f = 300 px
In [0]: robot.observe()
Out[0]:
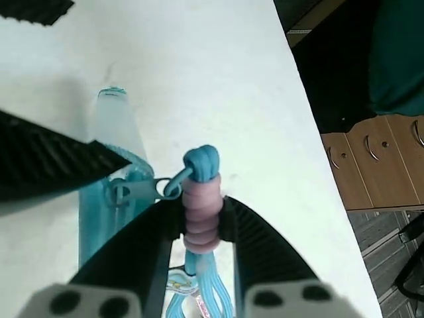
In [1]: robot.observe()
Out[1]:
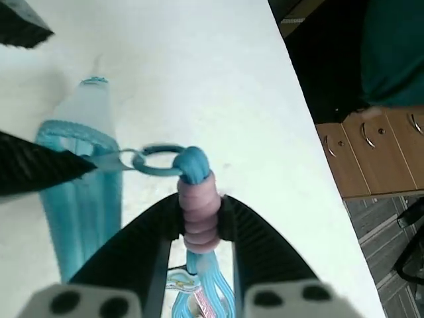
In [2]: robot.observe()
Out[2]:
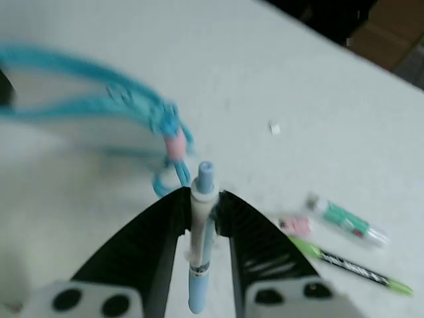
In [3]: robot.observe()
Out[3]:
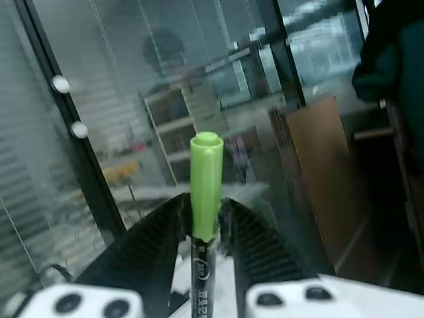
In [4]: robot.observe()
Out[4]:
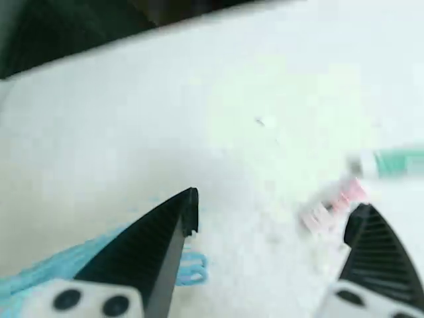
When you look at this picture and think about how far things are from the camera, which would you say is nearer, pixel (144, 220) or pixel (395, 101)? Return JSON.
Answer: {"estimate": "pixel (144, 220)"}
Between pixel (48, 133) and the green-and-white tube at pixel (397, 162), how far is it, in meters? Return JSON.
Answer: {"estimate_m": 0.478}
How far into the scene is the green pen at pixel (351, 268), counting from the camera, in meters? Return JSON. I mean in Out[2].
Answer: {"estimate_m": 0.331}
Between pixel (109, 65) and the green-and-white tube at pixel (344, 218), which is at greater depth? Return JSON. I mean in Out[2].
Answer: {"estimate": "pixel (109, 65)"}
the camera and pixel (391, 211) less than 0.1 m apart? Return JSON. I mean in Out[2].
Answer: {"estimate": false}
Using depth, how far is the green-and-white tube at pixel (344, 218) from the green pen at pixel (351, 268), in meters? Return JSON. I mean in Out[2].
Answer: {"estimate_m": 0.055}
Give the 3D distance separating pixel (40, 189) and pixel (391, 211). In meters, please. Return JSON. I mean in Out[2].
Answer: {"estimate_m": 0.416}
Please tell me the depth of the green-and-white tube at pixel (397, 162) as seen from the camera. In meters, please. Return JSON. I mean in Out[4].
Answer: {"estimate_m": 0.260}
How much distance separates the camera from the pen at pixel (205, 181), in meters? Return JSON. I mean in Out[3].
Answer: {"estimate_m": 0.123}
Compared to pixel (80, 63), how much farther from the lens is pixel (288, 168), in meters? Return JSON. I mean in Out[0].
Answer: {"estimate_m": 0.108}
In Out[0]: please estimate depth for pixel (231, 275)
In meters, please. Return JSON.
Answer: {"estimate_m": 0.371}
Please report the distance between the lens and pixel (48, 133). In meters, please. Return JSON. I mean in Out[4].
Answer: {"estimate_m": 0.476}
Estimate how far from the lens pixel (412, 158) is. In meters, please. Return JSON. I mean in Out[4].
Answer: {"estimate_m": 0.256}
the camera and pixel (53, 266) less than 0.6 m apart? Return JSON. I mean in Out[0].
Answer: {"estimate": true}
